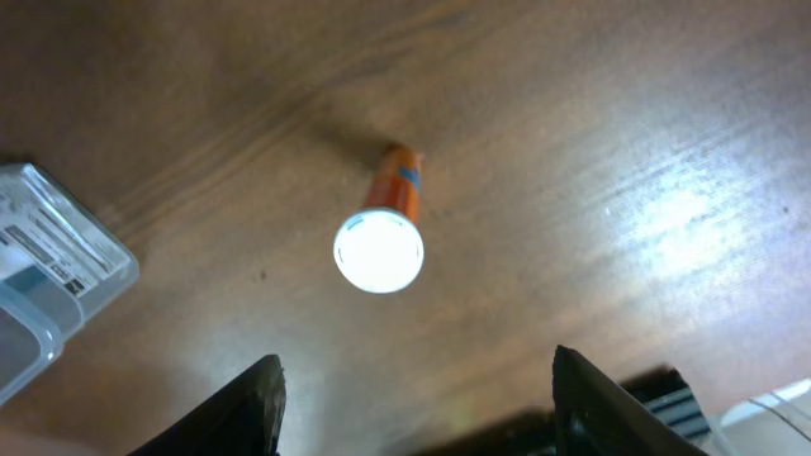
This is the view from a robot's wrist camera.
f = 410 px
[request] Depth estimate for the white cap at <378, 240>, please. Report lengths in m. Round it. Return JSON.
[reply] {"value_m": 0.16}
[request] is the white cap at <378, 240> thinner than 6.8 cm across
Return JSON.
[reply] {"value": true}
